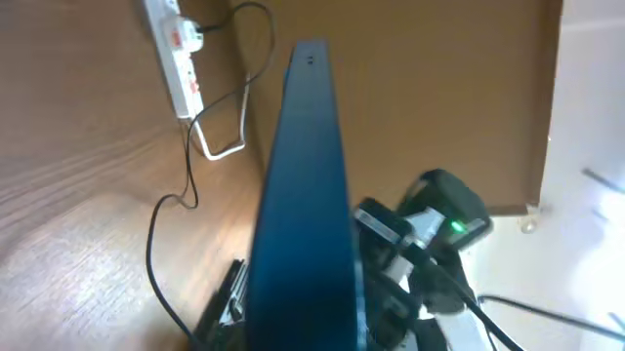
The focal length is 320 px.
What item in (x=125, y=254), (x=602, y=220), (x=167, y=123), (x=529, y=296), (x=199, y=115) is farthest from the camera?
(x=529, y=296)

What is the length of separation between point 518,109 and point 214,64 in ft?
2.474

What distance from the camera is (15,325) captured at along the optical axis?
0.264m

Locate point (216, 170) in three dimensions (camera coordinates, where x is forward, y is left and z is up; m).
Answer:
(0.659, 0.201, 0.013)

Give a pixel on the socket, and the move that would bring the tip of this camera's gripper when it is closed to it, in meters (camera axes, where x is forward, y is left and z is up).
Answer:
[180,58], offset (0.415, 0.214, 0.224)

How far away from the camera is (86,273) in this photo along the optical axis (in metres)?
0.333

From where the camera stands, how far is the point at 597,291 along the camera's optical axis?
2.530m

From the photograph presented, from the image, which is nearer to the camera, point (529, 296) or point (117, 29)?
point (117, 29)

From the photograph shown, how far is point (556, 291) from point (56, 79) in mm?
3374

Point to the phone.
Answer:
(304,195)

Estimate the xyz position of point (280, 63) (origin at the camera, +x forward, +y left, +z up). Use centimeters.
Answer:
(85.8, 8.7, 30.5)

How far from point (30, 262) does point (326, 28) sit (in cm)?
75.3

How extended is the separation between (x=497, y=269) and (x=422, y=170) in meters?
2.236

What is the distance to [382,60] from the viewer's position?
0.813 metres

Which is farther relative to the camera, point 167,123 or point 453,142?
point 453,142

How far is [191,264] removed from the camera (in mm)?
535

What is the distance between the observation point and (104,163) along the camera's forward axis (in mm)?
372

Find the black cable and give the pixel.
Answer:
[168, 196]

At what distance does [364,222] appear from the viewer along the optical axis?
0.733 ft

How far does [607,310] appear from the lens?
2.564 m
